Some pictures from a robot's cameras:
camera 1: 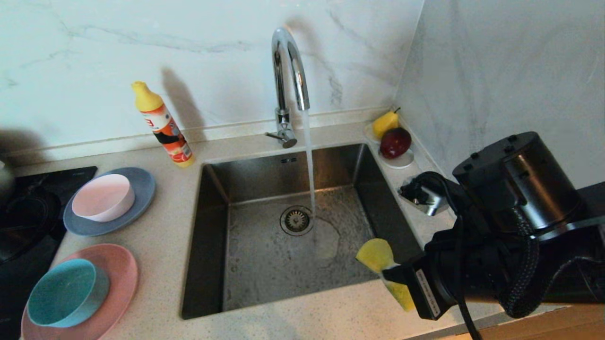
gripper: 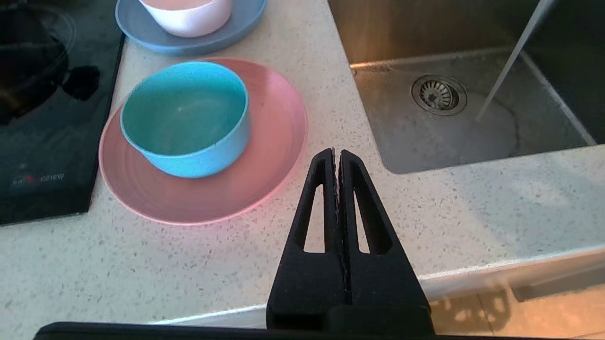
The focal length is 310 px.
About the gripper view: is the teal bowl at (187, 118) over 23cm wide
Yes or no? no
